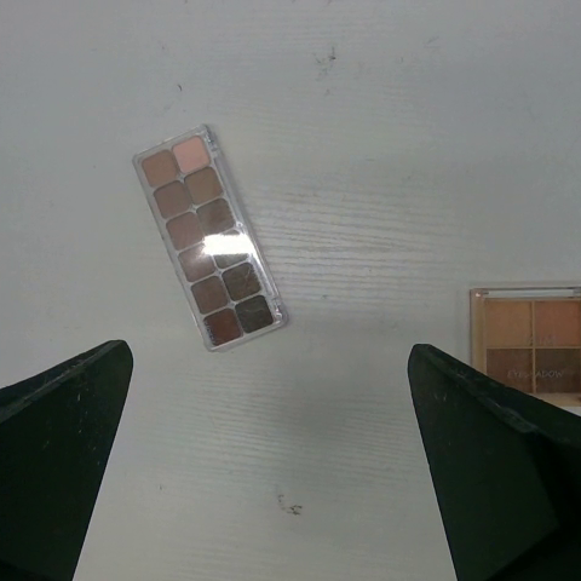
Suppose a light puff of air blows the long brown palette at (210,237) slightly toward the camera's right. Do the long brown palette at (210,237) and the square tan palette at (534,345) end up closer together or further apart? Closer together.
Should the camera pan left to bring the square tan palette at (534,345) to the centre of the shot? No.
